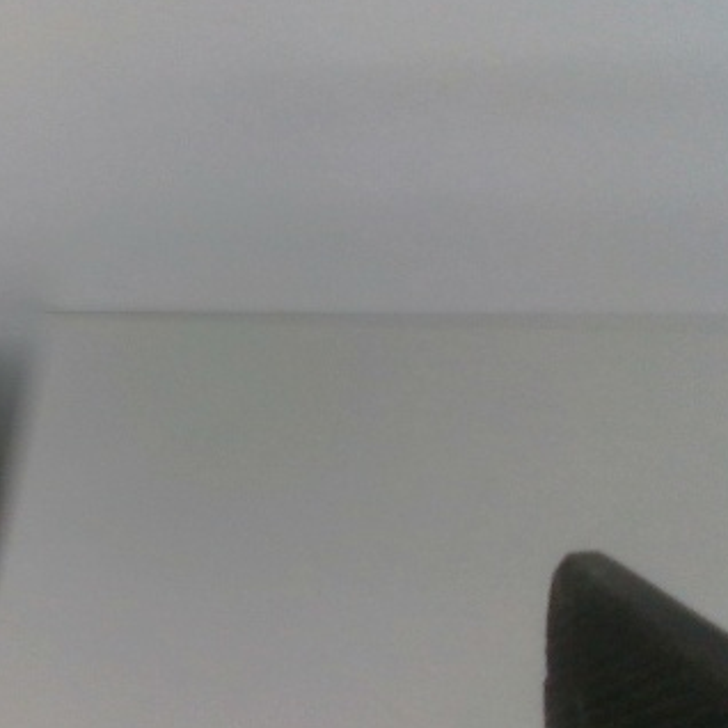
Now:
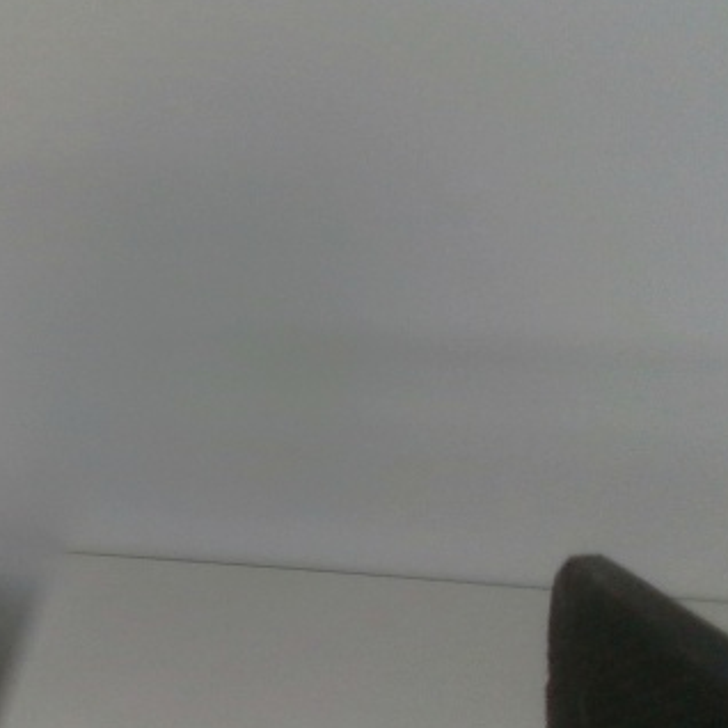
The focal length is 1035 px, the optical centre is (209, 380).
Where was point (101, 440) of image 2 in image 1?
[72, 200]
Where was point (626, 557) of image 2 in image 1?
[600, 284]
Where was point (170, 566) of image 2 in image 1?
[154, 321]
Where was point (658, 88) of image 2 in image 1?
out of view
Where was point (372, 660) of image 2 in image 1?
[350, 398]
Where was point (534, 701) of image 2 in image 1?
[505, 427]
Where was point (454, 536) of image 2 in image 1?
[430, 275]
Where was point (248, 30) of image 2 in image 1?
out of view
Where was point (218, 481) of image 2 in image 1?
[192, 235]
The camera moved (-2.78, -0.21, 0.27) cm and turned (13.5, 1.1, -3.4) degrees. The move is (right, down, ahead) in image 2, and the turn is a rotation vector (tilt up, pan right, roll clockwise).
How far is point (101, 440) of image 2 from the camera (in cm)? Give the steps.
In image 1: (72, 200)
Lens distortion: small
Corrected for the turn = (72, 200) rotated by (-13.5, -1.1, 3.4) degrees = (57, 437)
Parallax in x = 57 - 101 = -44 px
Pixels from centre = 57 - 209 = -152 px
Depth = (focal length × move right - pixels from centre × move ahead) / parallax = (1035 × (-2.78) - (-152) × 0.27) / (-44) = (-2877.3 - (-41.04)) / (-44) = -2836.26 / (-44) = 64.5 cm
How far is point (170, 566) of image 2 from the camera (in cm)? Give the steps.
In image 1: (154, 321)
Lens distortion: small
Corrected for the turn = (154, 321) rotated by (-13.5, -1.1, 3.4) degrees = (129, 563)
Parallax in x = 129 - 170 = -41 px
Pixels from centre = 129 - 209 = -80 px
Depth = (focal length × move right - pixels from centre × move ahead) / parallax = (1035 × (-2.78) - (-80) × 0.27) / (-41) = (-2877.3 - (-21.6)) / (-41) = -2855.7 / (-41) = 69.7 cm
